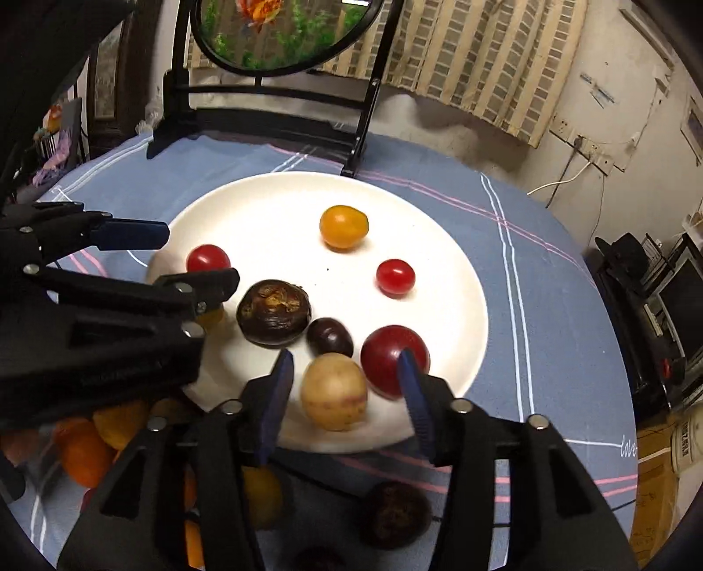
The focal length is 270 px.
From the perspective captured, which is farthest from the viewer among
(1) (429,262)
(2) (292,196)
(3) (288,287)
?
(2) (292,196)

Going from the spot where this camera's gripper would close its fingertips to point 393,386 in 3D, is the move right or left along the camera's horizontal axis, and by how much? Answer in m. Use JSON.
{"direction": "right", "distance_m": 0.023}

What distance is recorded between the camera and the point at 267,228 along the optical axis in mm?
234

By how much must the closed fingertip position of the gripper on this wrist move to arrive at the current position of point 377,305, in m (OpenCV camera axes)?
(0.021, -0.022, 0.075)

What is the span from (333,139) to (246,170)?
12.8 cm

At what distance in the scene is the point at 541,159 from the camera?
72.6 cm

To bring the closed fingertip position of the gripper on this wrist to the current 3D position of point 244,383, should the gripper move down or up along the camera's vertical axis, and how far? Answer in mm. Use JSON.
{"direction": "down", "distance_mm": 20}

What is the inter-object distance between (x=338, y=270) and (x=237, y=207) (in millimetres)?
112

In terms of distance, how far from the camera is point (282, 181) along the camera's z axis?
0.825ft

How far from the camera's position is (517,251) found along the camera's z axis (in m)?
0.29

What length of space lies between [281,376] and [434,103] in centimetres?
99.4

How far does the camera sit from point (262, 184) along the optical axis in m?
0.24

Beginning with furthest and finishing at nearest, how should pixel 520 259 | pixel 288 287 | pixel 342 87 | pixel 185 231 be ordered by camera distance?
pixel 342 87 → pixel 520 259 → pixel 185 231 → pixel 288 287

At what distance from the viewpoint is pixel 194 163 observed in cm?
30.2

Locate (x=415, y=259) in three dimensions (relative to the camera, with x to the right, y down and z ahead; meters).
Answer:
(0.062, -0.025, 0.242)

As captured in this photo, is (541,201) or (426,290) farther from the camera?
(541,201)

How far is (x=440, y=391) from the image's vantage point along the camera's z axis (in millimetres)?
80

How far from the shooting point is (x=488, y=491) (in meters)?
0.04

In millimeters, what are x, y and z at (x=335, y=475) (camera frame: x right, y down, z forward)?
(-7, 104, 121)

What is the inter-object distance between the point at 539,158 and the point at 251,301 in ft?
3.51

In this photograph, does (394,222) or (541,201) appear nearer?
(394,222)

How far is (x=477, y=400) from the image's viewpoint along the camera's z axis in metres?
0.16

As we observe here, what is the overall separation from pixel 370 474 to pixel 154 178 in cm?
39.3

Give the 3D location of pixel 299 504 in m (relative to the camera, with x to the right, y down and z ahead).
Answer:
(-0.026, 0.115, 0.107)

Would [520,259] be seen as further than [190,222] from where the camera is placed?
Yes

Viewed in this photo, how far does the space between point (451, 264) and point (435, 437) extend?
188 millimetres

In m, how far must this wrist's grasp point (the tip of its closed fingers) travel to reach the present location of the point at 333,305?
0.07
